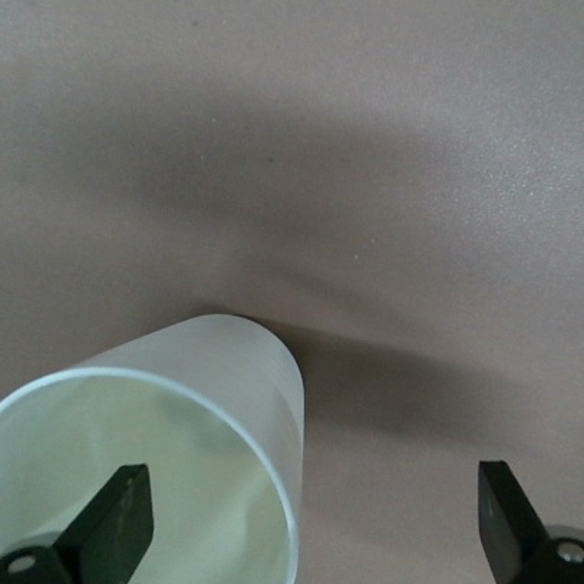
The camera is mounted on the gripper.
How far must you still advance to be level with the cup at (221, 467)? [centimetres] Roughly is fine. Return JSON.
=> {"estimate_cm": 3}
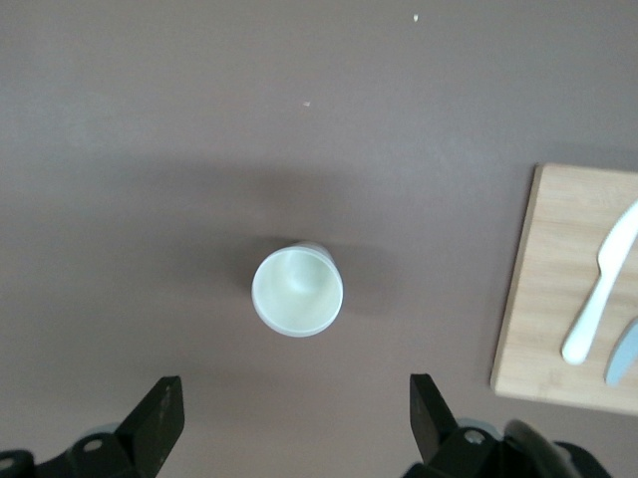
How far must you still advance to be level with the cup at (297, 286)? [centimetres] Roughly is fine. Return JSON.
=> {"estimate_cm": 24}
